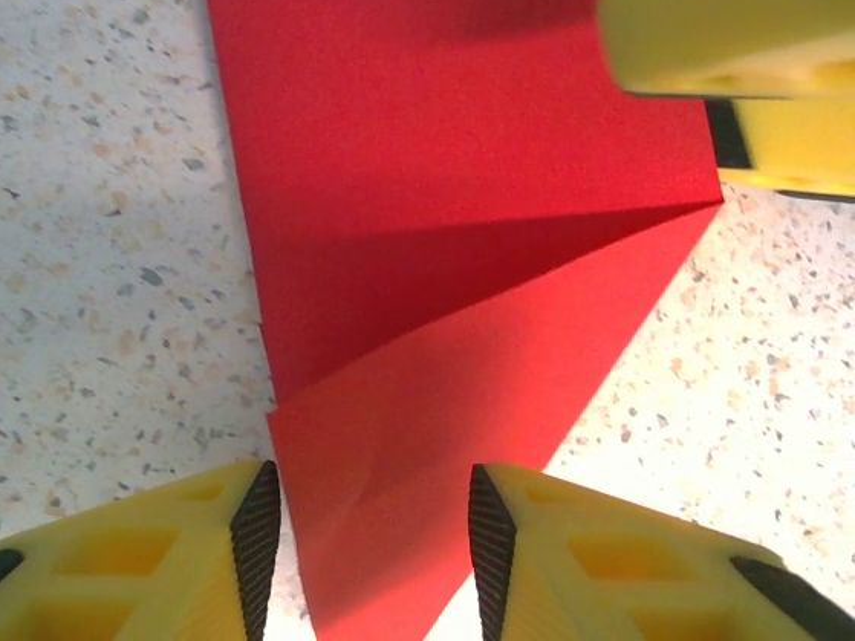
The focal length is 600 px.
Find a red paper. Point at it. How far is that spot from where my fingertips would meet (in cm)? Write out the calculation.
Where the fingertips would meet: at (373, 491), depth ≈ 9.3 cm
Red paper: at (473, 216), depth ≈ 13.6 cm
Forward = object depth - fingertip depth = 13.6 - 9.3 = 4.3 cm
Right of the fingertips ≈ 2.3 cm
Down from the fingertips ≈ -4.7 cm
Straight-line distance = sqrt(forward^2 + right^2 + down^2) = sqrt(4.3^2 + 2.3^2 + (-4.7)^2) = 6.8 cm
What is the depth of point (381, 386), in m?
0.133
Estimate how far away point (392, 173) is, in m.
0.135
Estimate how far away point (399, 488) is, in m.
0.132
